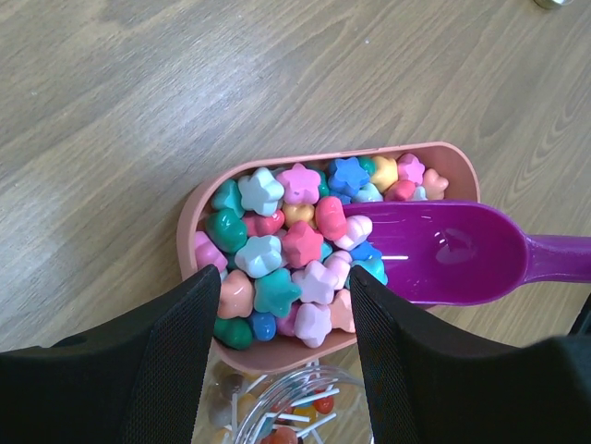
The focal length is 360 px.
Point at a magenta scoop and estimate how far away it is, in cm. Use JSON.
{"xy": [452, 252], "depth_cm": 20.4}
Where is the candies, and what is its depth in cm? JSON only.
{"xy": [286, 250], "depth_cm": 18.6}
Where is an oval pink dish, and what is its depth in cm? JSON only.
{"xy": [189, 231], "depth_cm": 16.0}
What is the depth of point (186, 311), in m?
0.105
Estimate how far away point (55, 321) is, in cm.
16.7
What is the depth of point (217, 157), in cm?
19.8
